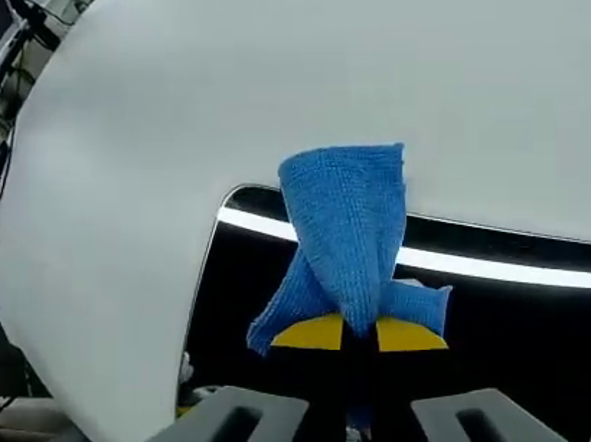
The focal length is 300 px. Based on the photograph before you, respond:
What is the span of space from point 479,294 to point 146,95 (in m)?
0.281

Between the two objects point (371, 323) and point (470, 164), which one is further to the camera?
point (470, 164)

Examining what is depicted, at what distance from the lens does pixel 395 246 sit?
0.384 ft

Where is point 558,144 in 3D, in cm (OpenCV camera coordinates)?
(15.5, -4.1, 12.6)

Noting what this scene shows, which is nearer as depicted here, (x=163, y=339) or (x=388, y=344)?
(x=388, y=344)

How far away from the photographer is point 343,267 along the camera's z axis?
0.106 m

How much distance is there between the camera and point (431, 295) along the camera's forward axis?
109 millimetres

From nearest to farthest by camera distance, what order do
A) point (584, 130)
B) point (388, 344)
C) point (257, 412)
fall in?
point (257, 412) < point (388, 344) < point (584, 130)

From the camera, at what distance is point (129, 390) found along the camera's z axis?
167mm

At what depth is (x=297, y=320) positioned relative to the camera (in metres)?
0.120

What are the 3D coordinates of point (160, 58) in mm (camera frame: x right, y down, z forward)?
(-133, -146, 236)

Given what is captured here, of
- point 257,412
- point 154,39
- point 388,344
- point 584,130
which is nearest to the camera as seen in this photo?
point 257,412

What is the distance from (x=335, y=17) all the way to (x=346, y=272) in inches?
7.59

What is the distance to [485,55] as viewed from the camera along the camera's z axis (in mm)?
152

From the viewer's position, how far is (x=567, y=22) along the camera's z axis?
13.6cm

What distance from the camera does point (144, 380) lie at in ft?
0.542

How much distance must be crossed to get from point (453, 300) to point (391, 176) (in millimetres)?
67

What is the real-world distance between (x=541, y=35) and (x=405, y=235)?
0.198m

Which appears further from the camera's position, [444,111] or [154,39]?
[154,39]

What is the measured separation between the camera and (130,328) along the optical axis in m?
0.176

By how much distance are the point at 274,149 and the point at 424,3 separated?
16.7 centimetres

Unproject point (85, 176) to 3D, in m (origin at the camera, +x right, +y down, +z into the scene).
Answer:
(-0.193, -0.032, 0.226)

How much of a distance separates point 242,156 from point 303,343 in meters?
0.123
